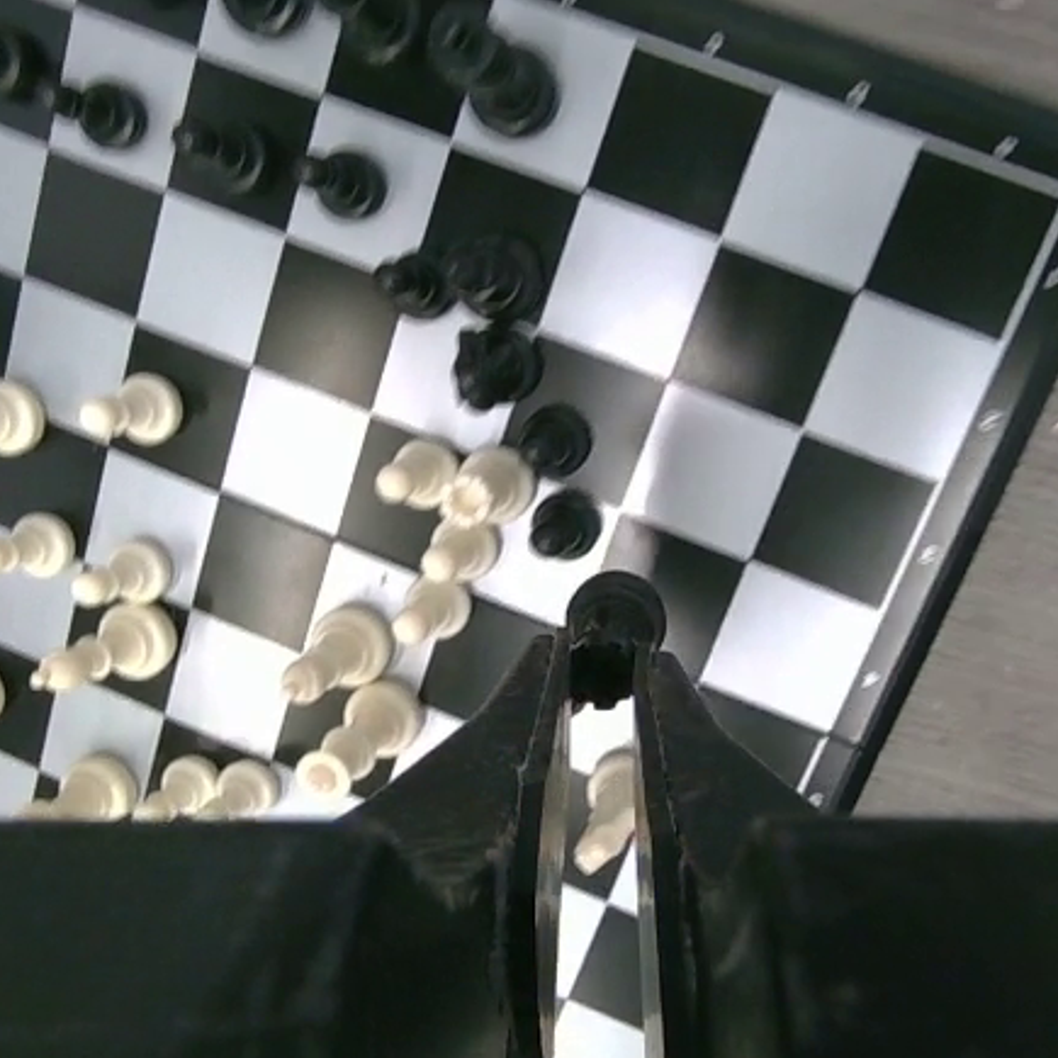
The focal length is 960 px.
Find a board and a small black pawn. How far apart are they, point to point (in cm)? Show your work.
Board: at (828, 251), depth ≈ 20.0 cm
Small black pawn: at (349, 178), depth ≈ 20.0 cm
Offset in the image plane ≈ 10.2 cm
Depth offset = 20.0 − 20.0 = 0.0 cm
Straight-line distance = √(offset in the image plane² + depth offset²) = √(10.2² + 0.0²) = 10.2 cm
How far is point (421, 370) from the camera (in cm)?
21.8
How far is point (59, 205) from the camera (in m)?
0.224
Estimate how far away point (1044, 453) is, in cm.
21.7
